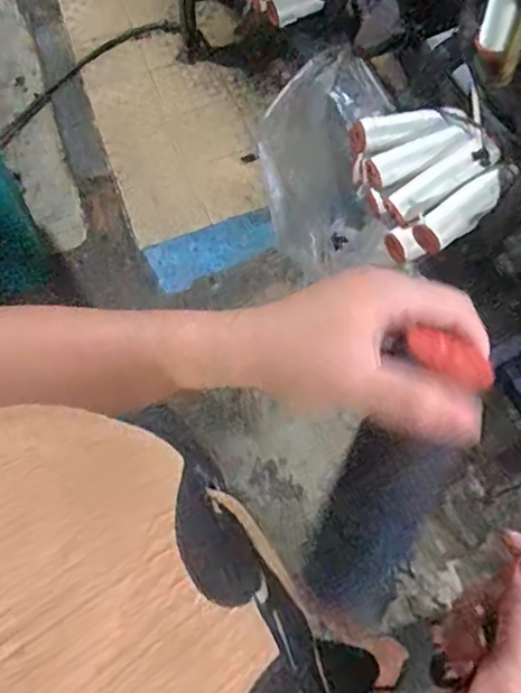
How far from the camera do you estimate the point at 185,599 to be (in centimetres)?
25.9

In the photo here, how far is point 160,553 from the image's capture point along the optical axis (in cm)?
25.9

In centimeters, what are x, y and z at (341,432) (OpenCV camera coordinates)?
(4.1, 4.1, 33.3)

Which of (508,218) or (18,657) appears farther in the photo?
(508,218)

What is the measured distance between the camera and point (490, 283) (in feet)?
2.430

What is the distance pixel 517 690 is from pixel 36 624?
0.234m

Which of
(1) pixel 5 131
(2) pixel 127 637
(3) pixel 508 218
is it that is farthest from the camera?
(1) pixel 5 131

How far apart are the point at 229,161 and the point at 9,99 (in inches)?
30.39

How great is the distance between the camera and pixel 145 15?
172.7 cm

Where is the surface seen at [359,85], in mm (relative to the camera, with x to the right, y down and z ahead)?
(147, -388, 871)

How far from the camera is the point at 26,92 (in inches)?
71.11

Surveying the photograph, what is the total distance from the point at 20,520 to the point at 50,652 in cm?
4.4

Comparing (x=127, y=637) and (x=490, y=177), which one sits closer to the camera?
(x=127, y=637)

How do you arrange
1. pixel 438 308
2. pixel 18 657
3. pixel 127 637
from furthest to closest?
pixel 438 308 → pixel 127 637 → pixel 18 657

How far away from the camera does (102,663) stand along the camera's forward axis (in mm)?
228

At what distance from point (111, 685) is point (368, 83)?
2.759ft

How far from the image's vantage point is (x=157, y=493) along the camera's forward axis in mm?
272

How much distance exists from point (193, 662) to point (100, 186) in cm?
155.7

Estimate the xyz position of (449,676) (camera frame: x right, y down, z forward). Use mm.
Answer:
(103, 175, 378)

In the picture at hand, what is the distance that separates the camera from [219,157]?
5.348 feet

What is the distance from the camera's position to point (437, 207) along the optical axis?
0.725m

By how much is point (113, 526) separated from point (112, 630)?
34 mm

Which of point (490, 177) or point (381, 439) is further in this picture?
point (490, 177)
